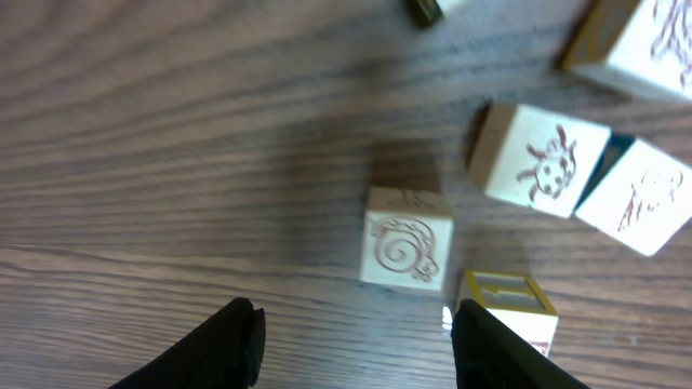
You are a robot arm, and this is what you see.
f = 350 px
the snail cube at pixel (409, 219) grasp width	0.030 m
